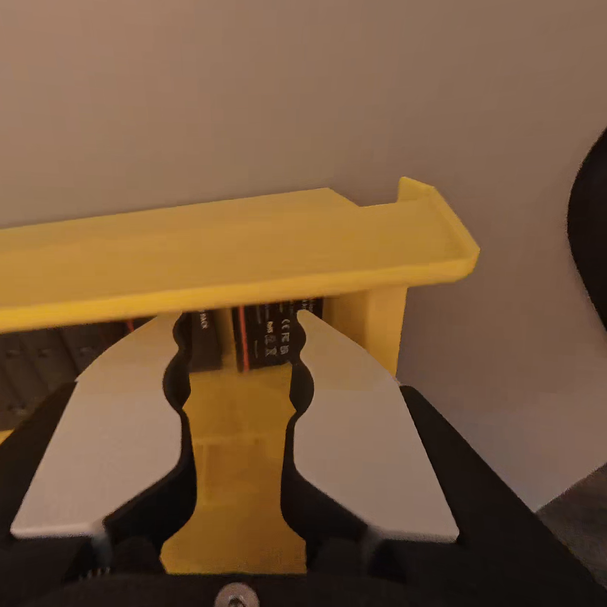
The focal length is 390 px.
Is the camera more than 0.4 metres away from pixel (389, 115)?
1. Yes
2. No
2
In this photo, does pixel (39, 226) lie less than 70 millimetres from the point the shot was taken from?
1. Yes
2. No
2
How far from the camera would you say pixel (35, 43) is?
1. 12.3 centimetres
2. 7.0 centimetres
1
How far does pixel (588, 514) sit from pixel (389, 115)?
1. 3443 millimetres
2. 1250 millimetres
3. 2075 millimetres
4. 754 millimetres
3
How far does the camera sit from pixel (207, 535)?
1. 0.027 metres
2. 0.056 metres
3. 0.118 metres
3
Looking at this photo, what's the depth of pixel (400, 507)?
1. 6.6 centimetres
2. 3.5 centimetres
1
